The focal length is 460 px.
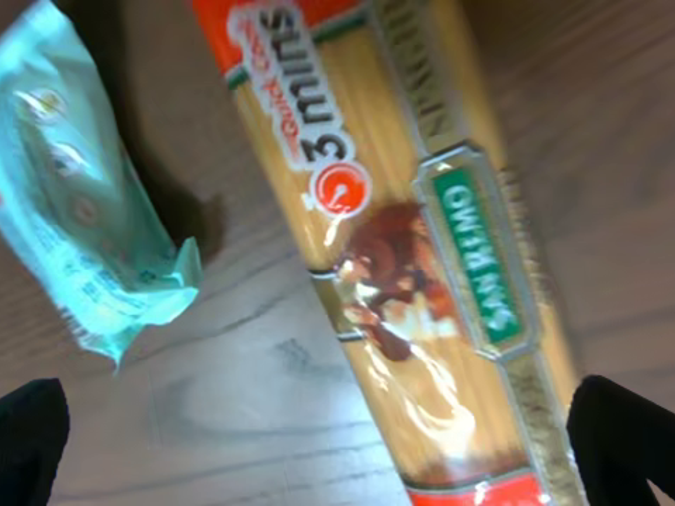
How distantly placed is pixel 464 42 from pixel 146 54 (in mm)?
123

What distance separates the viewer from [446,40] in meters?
0.148

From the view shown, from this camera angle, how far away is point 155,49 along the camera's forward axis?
18.0 centimetres

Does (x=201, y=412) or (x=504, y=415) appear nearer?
(x=504, y=415)

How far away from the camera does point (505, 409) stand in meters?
0.178

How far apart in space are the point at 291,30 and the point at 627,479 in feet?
0.470

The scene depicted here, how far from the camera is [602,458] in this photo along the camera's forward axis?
8.7cm

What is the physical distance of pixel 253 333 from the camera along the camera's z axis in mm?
212

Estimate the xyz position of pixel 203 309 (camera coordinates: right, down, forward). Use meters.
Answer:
(-0.062, 0.026, 0.210)

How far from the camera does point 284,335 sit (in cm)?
21.1

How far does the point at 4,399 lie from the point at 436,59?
0.474 ft

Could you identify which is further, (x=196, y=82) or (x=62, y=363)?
(x=62, y=363)

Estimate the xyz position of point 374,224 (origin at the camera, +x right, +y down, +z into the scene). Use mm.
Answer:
(13, -10, 160)

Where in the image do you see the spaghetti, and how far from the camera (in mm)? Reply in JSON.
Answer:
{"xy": [412, 241], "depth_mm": 161}

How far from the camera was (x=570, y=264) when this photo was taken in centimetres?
19.4

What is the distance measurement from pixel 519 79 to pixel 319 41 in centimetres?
8.2

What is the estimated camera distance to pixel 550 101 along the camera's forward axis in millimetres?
177
